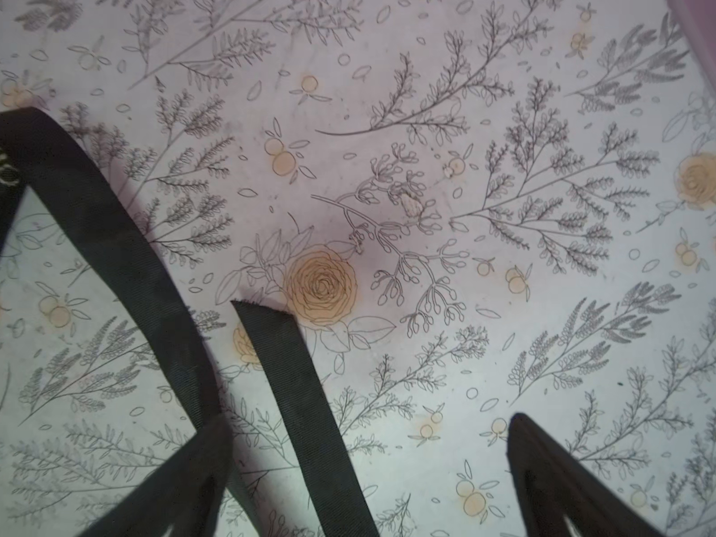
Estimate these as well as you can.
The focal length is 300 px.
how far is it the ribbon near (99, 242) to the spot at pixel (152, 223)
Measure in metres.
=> 0.028 m
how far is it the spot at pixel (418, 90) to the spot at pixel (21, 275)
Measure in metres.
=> 0.229 m
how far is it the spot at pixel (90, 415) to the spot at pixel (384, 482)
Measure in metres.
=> 0.159 m
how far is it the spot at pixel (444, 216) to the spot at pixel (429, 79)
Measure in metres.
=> 0.071 m
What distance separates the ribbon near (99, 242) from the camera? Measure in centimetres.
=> 16.2 cm
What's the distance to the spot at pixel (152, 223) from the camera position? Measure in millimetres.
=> 164 mm
